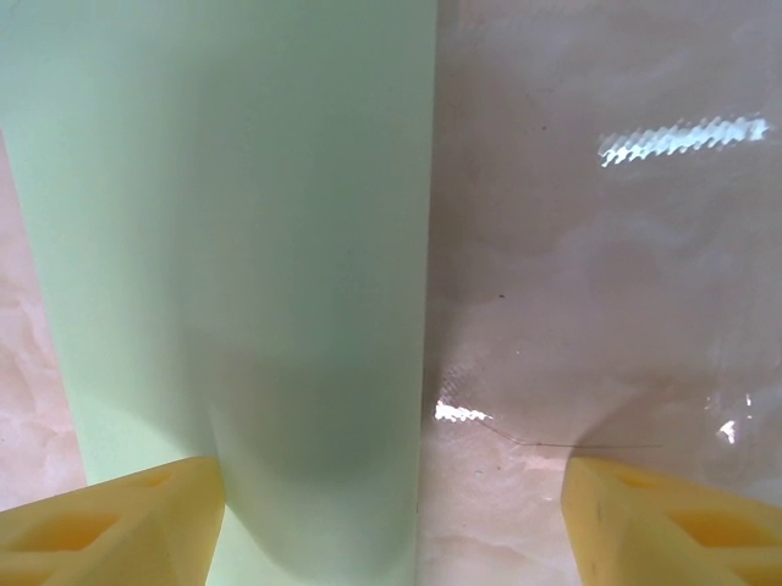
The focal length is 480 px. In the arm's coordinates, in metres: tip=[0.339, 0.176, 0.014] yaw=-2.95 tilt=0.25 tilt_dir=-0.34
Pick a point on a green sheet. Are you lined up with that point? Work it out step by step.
Green sheet: pixel (221, 158)
Where the gripper would land: (394, 479)
Gap right in the picture ~ -0.026 m
Gap up in the picture ~ 0.060 m
Picture right, in the arm's axes = (cos(yaw), sin(yaw)) = (cos(-2.95), sin(-2.95)) = (-0.982, -0.190)
Picture up, in the arm's axes = (-sin(yaw), cos(yaw)) = (0.190, -0.982)
Move = gap right * picture right + gap up * picture up = -0.026 * (-0.982, -0.190) + 0.060 * (0.190, -0.982) = (0.037, -0.054) m
Goal = tip + move = (0.339, 0.176) + (0.037, -0.054) = (0.376, 0.122) m
Length of the move = sqrt(0.037**2 + (-0.054)**2) = 0.065 m
Lined up (within 0.02 m)? 0.065 >= 0.02, so no
